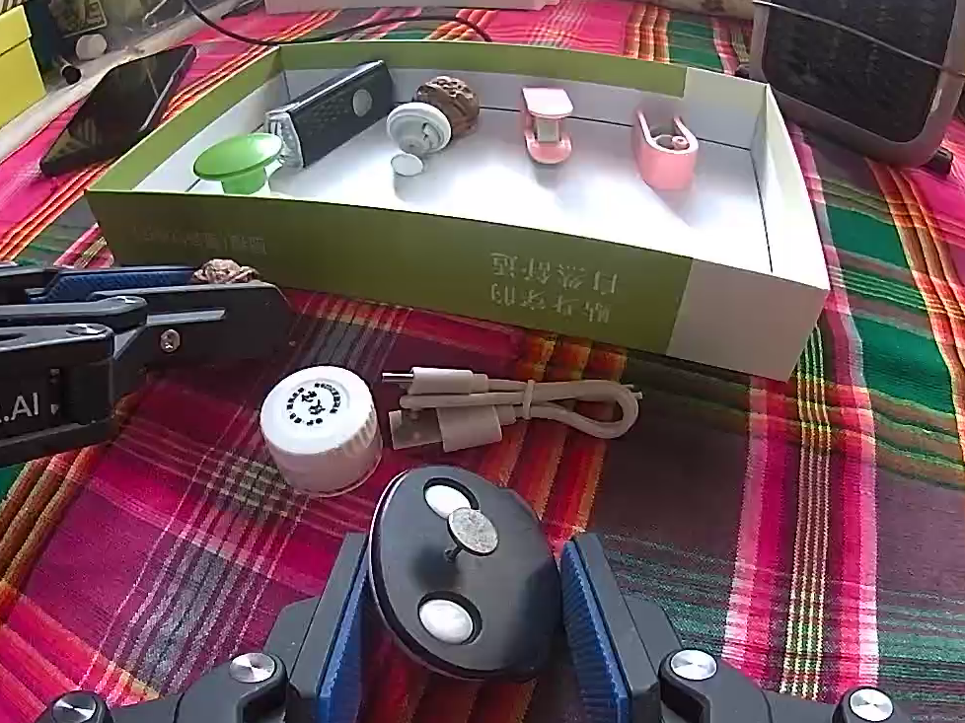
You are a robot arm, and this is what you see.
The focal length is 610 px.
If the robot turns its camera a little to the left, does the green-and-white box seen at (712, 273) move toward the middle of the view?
No
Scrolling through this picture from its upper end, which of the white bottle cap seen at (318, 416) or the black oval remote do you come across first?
The white bottle cap
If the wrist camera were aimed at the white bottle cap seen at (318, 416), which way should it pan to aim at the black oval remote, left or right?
Right
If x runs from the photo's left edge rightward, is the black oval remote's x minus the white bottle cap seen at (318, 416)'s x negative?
No
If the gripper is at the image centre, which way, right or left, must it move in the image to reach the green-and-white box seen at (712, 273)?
Right
